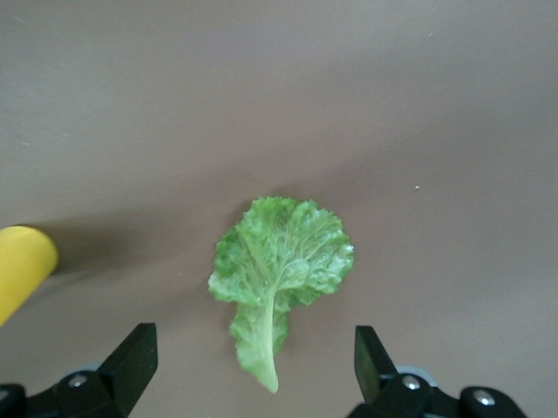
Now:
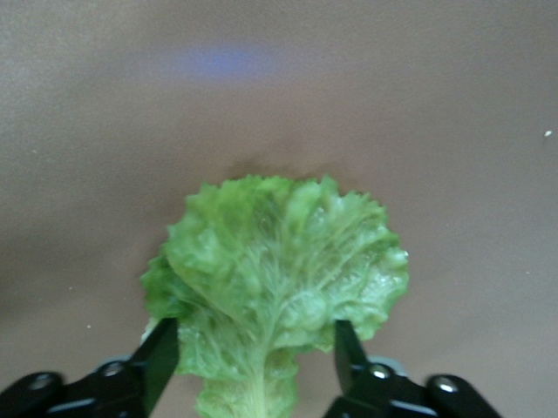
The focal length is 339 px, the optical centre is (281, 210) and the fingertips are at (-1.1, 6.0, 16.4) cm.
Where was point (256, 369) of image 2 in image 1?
[270, 300]
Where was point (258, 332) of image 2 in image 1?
[273, 277]
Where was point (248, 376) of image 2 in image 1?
[265, 304]
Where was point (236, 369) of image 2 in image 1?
[259, 299]
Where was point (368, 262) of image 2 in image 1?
[332, 250]
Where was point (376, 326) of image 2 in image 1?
[334, 286]
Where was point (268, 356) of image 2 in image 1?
[276, 295]
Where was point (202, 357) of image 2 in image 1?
[241, 292]
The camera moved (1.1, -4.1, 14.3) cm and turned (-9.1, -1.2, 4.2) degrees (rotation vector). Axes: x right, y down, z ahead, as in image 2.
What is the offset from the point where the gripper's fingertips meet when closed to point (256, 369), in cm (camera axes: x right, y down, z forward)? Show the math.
In image 1: (270, 300)
Lens distortion: small
Corrected for the turn = (270, 300) rotated by (9.1, 1.2, -4.2) degrees = (282, 245)
Parallax in y = 245 − 369 = -124 px
Pixels from centre = 245 − 210 = 35 px
Depth = (focal length × move down − pixels from centre × move ahead) / parallax = (339 × (-4.1) − 35 × 14.3) / (-124) = (-1389.9 − 500.5) / (-124) = -1890.4 / (-124) = 15.2 cm
Right of the camera = (x − centre x) × depth / focal length = (256 − 281) × 15.2 / 339 = -1.1 cm
Down from the camera = (y − centre y) × depth / focal length = (369 − 210) × 15.2 / 339 = 7.1 cm
From the fingertips = (right, down, depth) − fingertips = (-1.1, 7.1, 15.2) − (-1.1, 6.0, 16.4) = (0.0, 1.1, -1.2) cm
Between the fingers? maybe
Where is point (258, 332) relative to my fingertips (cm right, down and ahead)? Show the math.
In image 1: (273, 277)
Lens distortion: small
Corrected for the turn = (273, 277) rotated by (9.1, 1.2, -4.2) degrees = (283, 222)
Parallax in y = 222 − 332 = -110 px
Pixels from centre = 222 − 210 = 12 px
Depth = (focal length × move down − pixels from centre × move ahead) / parallax = (339 × (-4.1) − 12 × 14.3) / (-110) = (-1389.9 − 171.6) / (-110) = -1561.5 / (-110) = 14.2 cm
Right of the camera = (x − centre x) × depth / focal length = (258 − 281) × 14.2 / 339 = -1.0 cm
Down from the camera = (y − centre y) × depth / focal length = (332 − 210) × 14.2 / 339 = 5.1 cm
From the fingertips = (right, down, depth) − fingertips = (-1.0, 5.1, 14.2) − (-1.1, 6.0, 16.4) = (0.1, -0.9, -2.2) cm
Between the fingers? maybe
